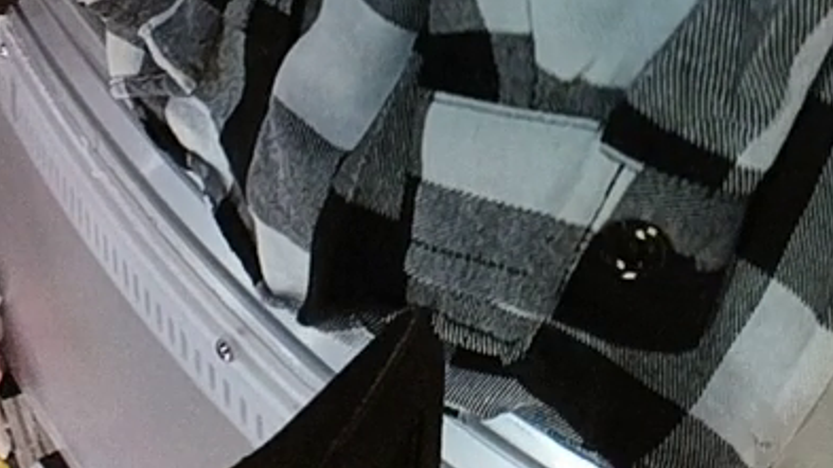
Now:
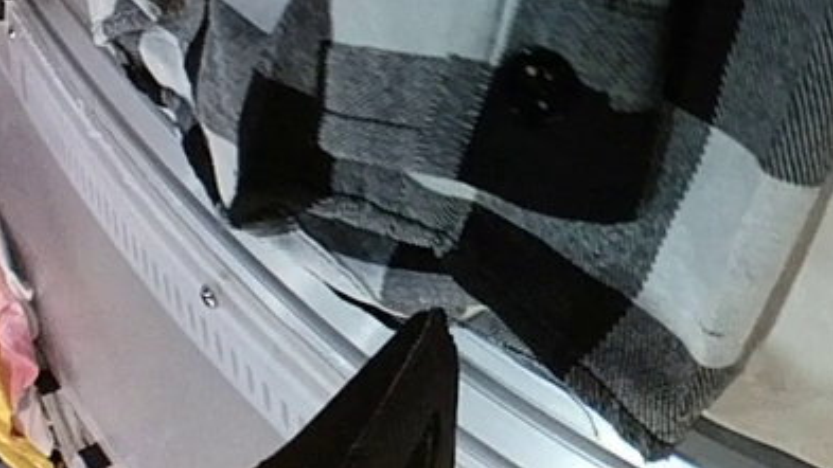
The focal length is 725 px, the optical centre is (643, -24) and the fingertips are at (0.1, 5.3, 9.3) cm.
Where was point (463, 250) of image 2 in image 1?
[530, 360]
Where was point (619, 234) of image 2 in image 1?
[679, 356]
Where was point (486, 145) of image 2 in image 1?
[579, 291]
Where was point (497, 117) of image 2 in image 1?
[592, 270]
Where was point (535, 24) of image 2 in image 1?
[641, 204]
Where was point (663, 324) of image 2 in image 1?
[716, 432]
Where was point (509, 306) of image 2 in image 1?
[573, 409]
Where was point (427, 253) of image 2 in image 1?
[494, 360]
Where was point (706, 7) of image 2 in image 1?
[779, 183]
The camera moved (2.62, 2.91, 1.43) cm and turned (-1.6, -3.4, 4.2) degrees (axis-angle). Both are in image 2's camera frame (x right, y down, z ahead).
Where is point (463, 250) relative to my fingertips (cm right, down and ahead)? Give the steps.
In image 1: (530, 360)
Lens distortion: large, but it mostly cancels out here
Without the rotation = (530, 360) rotated by (1.6, 3.4, -4.2) degrees = (602, 338)
Parallax in x = 602 - 463 = 139 px
Pixels from centre = 602 - 643 = -41 px
Depth = (focal length * move right - pixels from centre * move ahead) / parallax = (725 * 2.62 - (-41) * 1.43) / 139 = (1899.5 - (-58.63)) / 139 = 1958.13 / 139 = 14.1 cm
Right of the camera: about -3.8 cm
Down from the camera: about 5.8 cm
From the fingertips = (right, down, depth) - fingertips = (-3.8, 5.8, 14.1) - (0.1, 5.3, 9.3) = (-3.9, 0.5, 4.8) cm
If I closed now, would that point be between the fingertips? no
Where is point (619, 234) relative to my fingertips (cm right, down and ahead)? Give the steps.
In image 1: (679, 356)
Lens distortion: large, but it mostly cancels out here
Without the rotation = (679, 356) rotated by (1.6, 3.4, -4.2) degrees = (748, 328)
Parallax in x = 748 - 619 = 129 px
Pixels from centre = 748 - 643 = 105 px
Depth = (focal length * move right - pixels from centre * move ahead) / parallax = (725 * 2.62 - 105 * 1.43) / 129 = (1899.5 - 150.15) / 129 = 1749.35 / 129 = 13.6 cm
Right of the camera: about -0.5 cm
Down from the camera: about 5.1 cm
From the fingertips = (right, down, depth) - fingertips = (-0.5, 5.1, 13.6) - (0.1, 5.3, 9.3) = (-0.6, -0.2, 4.3) cm
If I closed now, would that point be between the fingertips? no
